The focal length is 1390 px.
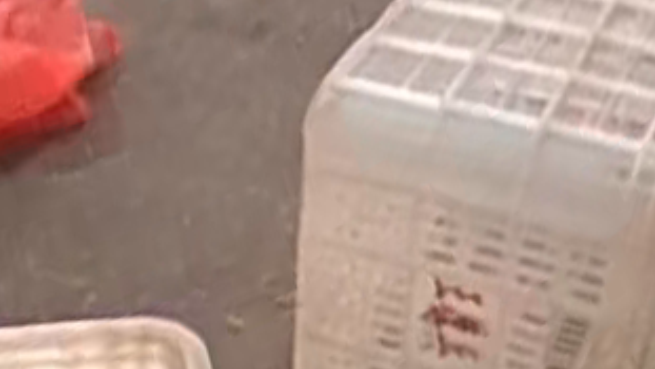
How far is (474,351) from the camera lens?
3.666ft

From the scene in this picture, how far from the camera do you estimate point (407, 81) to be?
1136 millimetres

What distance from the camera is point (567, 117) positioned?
3.479 ft

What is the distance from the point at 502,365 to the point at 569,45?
28.2 cm

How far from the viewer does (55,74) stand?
1708 millimetres

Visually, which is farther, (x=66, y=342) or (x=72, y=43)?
(x=72, y=43)

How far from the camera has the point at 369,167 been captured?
1127 millimetres

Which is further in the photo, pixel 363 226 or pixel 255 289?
pixel 255 289

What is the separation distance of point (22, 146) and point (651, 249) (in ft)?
2.833

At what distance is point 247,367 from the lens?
1315 millimetres

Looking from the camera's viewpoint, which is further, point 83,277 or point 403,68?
point 83,277

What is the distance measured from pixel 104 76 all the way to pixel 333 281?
731 mm

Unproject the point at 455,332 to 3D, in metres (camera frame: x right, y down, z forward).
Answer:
(0.103, 0.118, 1.109)

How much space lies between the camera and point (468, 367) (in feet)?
3.706

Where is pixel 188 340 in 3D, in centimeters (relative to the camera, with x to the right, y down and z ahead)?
(-8.9, 10.0, 88.7)

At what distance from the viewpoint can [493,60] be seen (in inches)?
44.72

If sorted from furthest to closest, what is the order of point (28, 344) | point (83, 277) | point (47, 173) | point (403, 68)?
point (47, 173) → point (83, 277) → point (403, 68) → point (28, 344)

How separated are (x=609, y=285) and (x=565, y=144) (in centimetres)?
11.2

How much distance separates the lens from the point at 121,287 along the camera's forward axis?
4.662 feet

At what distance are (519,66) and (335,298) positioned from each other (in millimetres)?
245

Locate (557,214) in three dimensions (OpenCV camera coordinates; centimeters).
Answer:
(17.0, 2.2, 102.9)

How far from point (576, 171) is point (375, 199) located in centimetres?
18.4

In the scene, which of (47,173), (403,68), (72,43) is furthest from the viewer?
(72,43)
